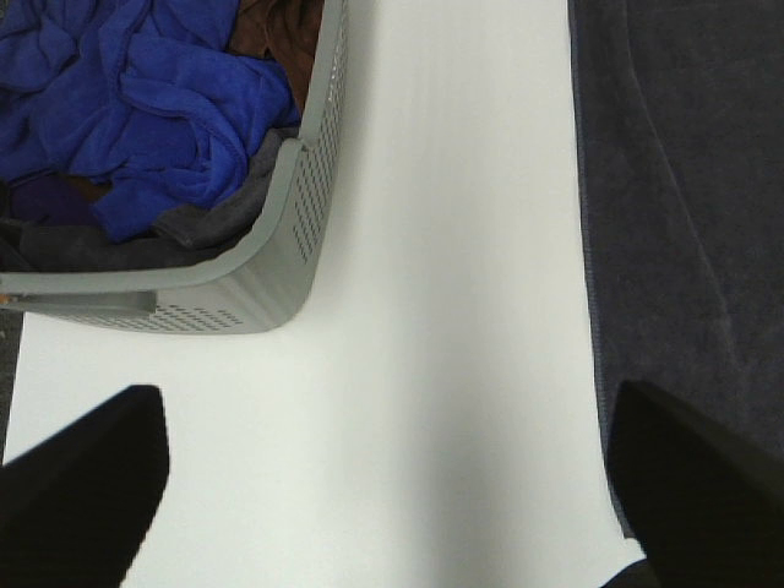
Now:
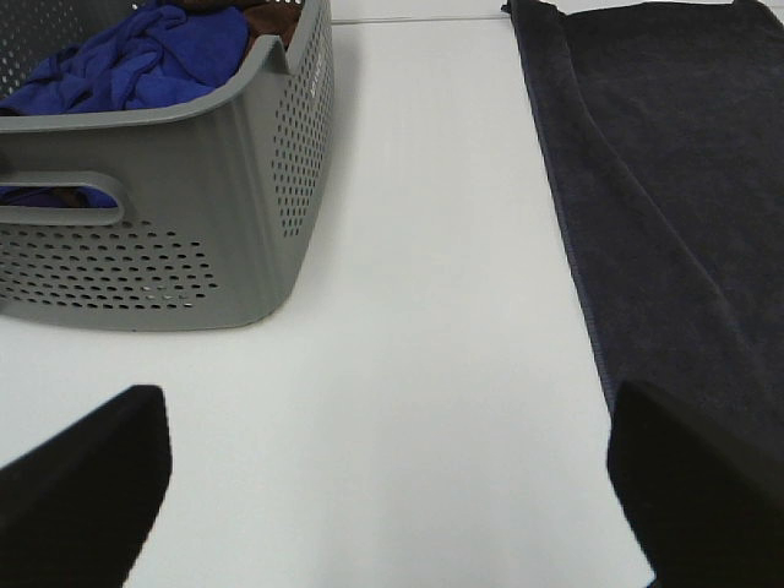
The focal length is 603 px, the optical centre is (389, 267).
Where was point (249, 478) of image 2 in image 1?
[282, 481]
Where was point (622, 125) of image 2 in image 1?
[667, 81]
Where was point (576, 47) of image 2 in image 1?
out of view
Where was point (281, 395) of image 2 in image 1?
[306, 402]
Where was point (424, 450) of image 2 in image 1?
[432, 461]
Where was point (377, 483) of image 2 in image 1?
[391, 490]
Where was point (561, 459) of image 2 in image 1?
[551, 474]
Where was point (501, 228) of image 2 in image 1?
[521, 219]
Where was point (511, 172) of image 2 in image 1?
[538, 143]
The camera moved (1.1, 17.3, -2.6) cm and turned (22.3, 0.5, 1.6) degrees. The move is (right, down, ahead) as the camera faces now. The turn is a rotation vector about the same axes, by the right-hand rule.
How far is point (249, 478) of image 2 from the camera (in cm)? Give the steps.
In image 1: (282, 481)
Lens distortion: small
Without the rotation = (282, 481) rotated by (-22.3, -0.5, -1.6) degrees = (259, 812)
Shift in y = 812 - 478 = 334 px
Pixels from centre = 812 - 267 = 545 px
Depth = (focal length · move down - pixels from centre · move ahead) / shift = (603 · 17.3 - 545 · (-2.6)) / 334 = (10431.9 - (-1417)) / 334 = 11848.9 / 334 = 35.5 cm
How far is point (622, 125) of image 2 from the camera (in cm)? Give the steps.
In image 1: (667, 81)
Lens distortion: small
Without the rotation = (667, 81) rotated by (-22.3, -0.5, -1.6) degrees = (647, 314)
Shift in y = 314 - 125 = 189 px
Pixels from centre = 314 - 267 = 47 px
Depth = (focal length · move down - pixels from centre · move ahead) / shift = (603 · 17.3 - 47 · (-2.6)) / 189 = (10431.9 - (-122.2)) / 189 = 10554.1 / 189 = 55.8 cm
